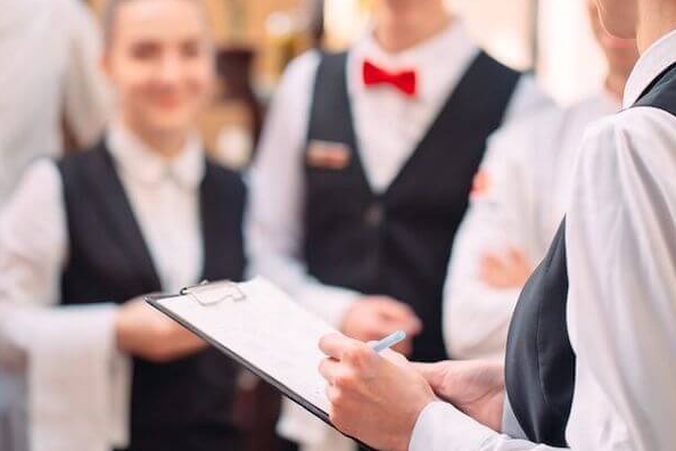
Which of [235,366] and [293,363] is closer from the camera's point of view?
[293,363]

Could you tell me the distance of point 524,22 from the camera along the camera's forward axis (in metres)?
4.10

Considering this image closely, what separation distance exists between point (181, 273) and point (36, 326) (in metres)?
0.29

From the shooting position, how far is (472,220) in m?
1.98

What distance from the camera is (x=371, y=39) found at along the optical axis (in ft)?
7.61

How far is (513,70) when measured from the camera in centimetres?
223

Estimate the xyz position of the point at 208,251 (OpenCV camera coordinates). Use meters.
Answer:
(-0.25, 0.05, 2.25)

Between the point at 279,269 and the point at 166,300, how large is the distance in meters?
1.11

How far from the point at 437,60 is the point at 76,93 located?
0.79 m

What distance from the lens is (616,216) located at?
36.1 inches

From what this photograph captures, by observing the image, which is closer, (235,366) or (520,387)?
(520,387)

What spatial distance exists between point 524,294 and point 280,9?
3.65 metres

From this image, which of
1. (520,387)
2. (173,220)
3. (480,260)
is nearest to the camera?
(520,387)

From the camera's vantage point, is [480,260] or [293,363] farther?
[480,260]

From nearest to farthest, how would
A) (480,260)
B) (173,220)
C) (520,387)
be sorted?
(520,387)
(480,260)
(173,220)

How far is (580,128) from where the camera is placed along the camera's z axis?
6.27 feet

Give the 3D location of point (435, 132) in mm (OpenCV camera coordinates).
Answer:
(182, -174, 2160)

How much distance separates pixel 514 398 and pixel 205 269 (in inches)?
47.6

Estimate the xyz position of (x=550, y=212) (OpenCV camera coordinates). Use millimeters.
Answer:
(350, -22, 1906)

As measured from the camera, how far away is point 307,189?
89.4 inches

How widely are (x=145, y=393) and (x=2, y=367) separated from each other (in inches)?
11.3

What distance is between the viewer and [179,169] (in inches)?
89.6

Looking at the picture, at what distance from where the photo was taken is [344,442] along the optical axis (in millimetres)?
2193
